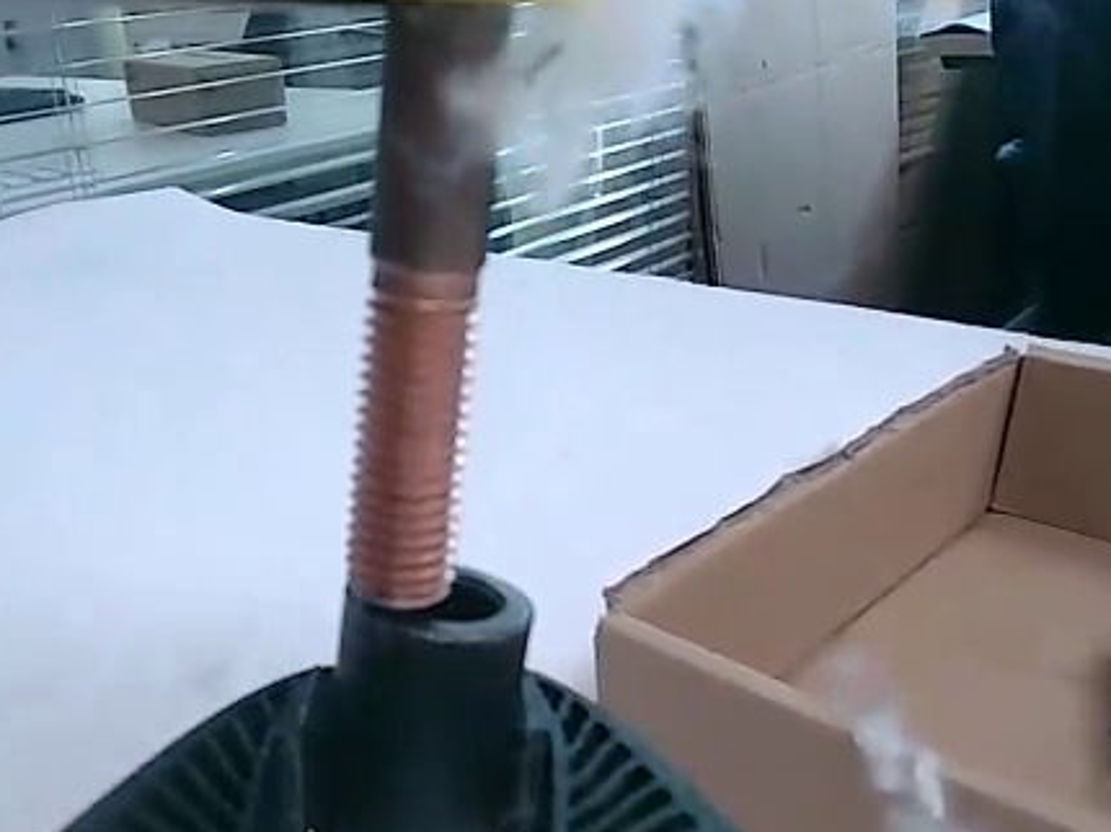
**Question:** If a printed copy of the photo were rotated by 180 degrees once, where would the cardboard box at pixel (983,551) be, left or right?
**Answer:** left

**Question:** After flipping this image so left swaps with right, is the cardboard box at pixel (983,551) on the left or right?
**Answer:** left

